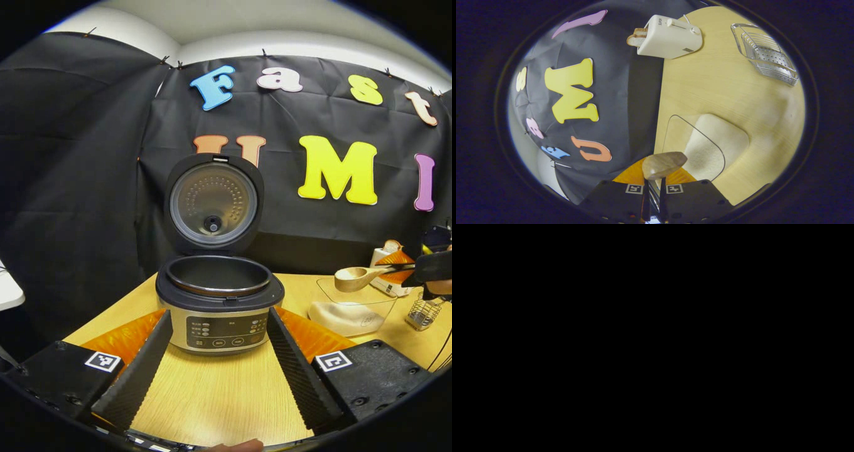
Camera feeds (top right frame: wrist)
Relative to the camera, point column 705, row 57 sits at a depth of 23.0 cm.
The depth of point column 669, row 86 is 46.0 cm.
From the viewpoint of this photo, point column 713, row 113 is 25.9 cm away.
The distance from the camera to point column 576, row 150 is 59.3 cm.
Point column 719, row 108 is at a depth of 23.3 cm.
